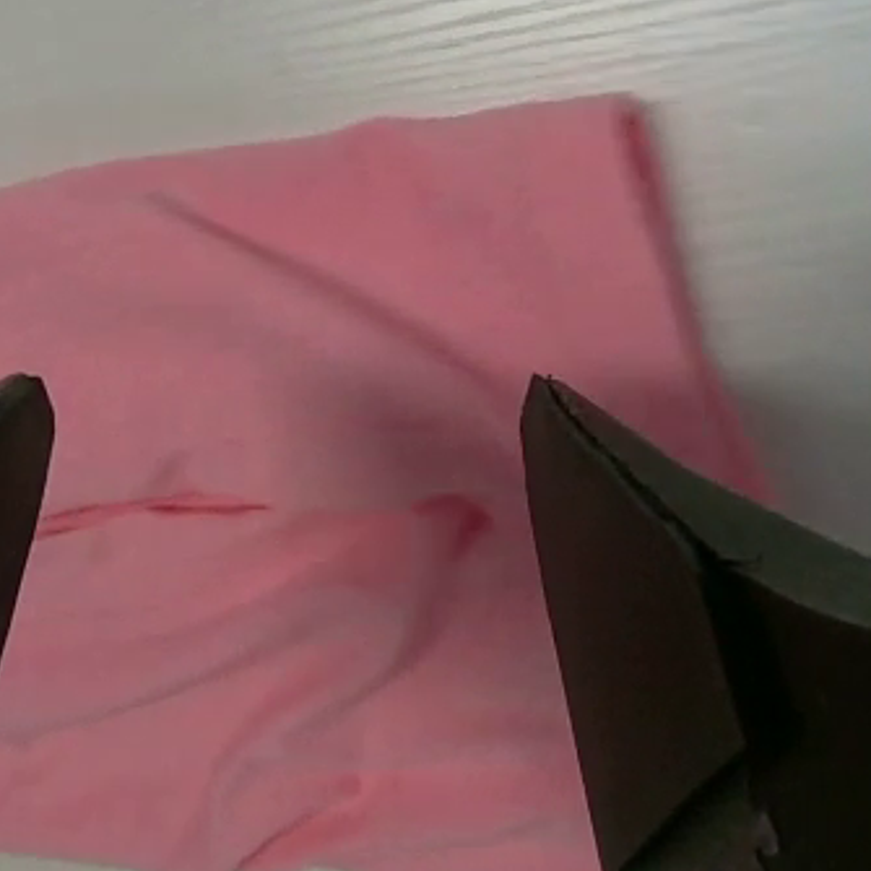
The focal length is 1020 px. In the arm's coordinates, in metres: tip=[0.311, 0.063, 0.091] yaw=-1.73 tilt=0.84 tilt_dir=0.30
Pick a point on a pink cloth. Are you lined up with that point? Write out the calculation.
Pink cloth: at (279, 661)
Spot straight below the gripper: (457, 314)
Gap right in the picture ~ -0.045 m
Gap up in the picture ~ -0.093 m
Picture right, in the arm's axes = (cos(yaw), sin(yaw)) = (cos(-1.73), sin(-1.73)) = (-0.159, -0.987)
Picture up, in the arm's axes = (-sin(yaw), cos(yaw)) = (0.987, -0.159)
Move = gap right * picture right + gap up * picture up = -0.045 * (-0.159, -0.987) + (-0.093) * (0.987, -0.159) = (-0.085, 0.059) m
Goal = tip + move = (0.311, 0.063) + (-0.085, 0.059) = (0.226, 0.122) m
Distance to move = sqrt((-0.085)**2 + 0.059**2) = 0.103 m
Lined up (within 0.02 m)? 0.103 >= 0.02, so no
